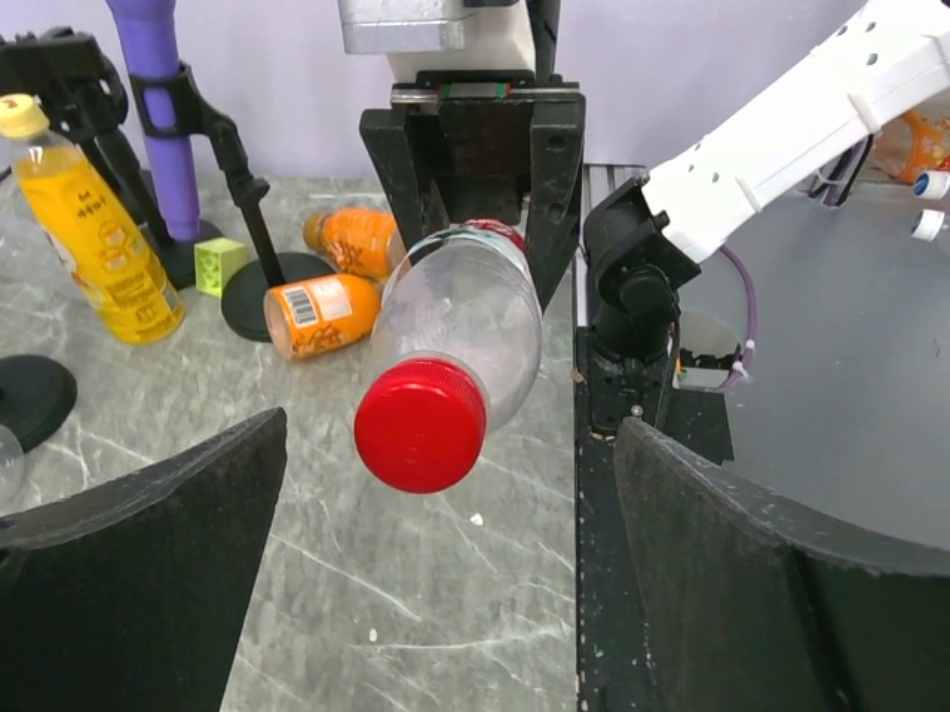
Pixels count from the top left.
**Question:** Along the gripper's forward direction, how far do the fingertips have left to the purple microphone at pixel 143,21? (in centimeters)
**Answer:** Depth-wise, along the approach, the purple microphone at pixel 143,21 lies in front of the fingers by 31.4 cm.

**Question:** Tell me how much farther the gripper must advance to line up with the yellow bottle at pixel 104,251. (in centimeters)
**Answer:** The approach-axis offset between the TCP and the yellow bottle at pixel 104,251 is 27.7 cm.

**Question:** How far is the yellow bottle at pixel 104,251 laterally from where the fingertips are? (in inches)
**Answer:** For the fingers to line up with the yellow bottle at pixel 104,251, the hand should shift 11.6 in to the left.

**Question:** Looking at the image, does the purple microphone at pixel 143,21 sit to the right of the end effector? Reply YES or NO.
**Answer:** NO

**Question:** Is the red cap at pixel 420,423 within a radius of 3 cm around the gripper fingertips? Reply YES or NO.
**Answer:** YES

